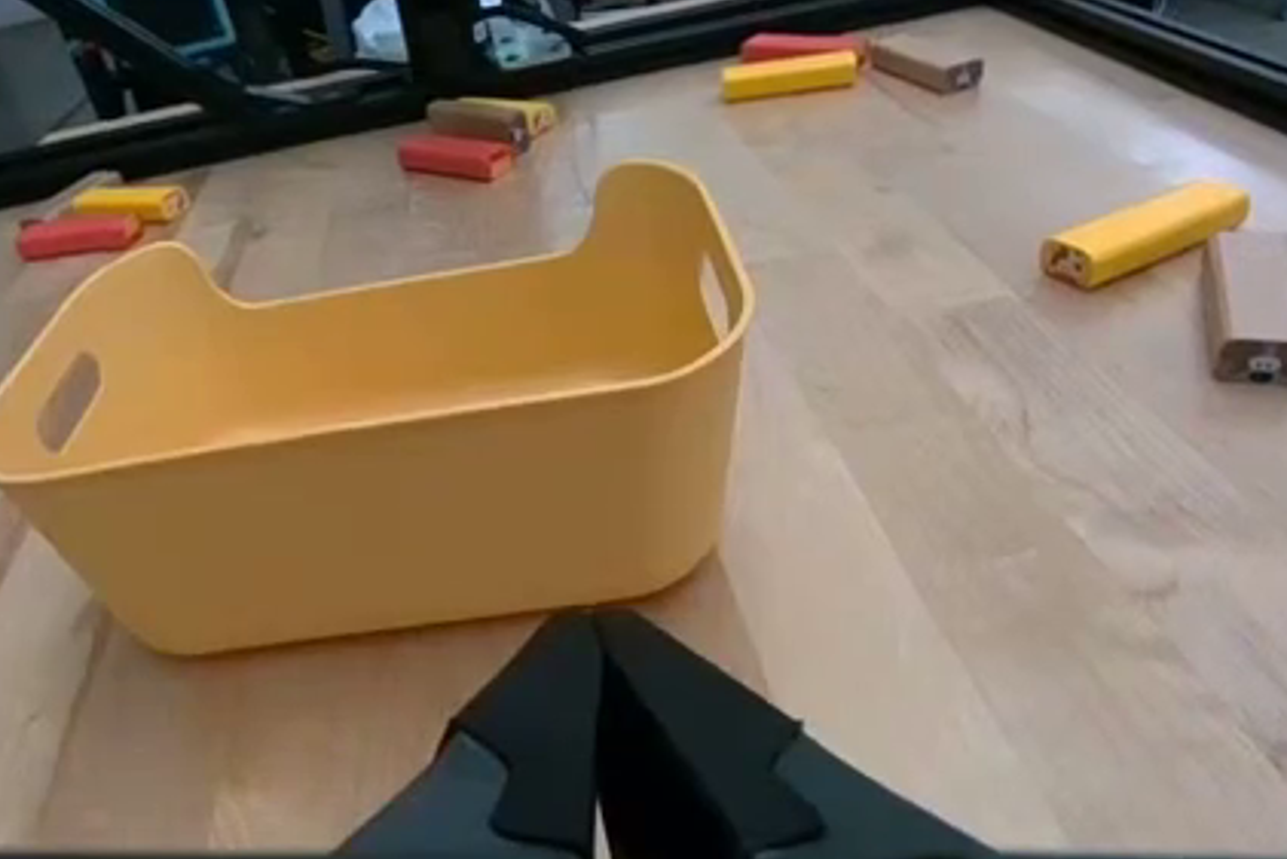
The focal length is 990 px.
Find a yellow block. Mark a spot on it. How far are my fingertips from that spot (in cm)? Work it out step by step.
Where the fingertips would meet: at (598, 643), depth ≈ 10.9 cm
Yellow block: at (1092, 255), depth ≈ 34.8 cm
Forward = object depth - fingertip depth = 34.8 - 10.9 = 23.9 cm
Right of the fingertips ≈ 19.9 cm
Down from the fingertips ≈ -9.7 cm
Straight-line distance = √(forward² + right² + down²) = √(23.9² + 19.9² + (-9.7)²) = 32.6 cm
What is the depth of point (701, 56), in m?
0.662
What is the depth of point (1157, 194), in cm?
40.2
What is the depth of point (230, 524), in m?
0.240
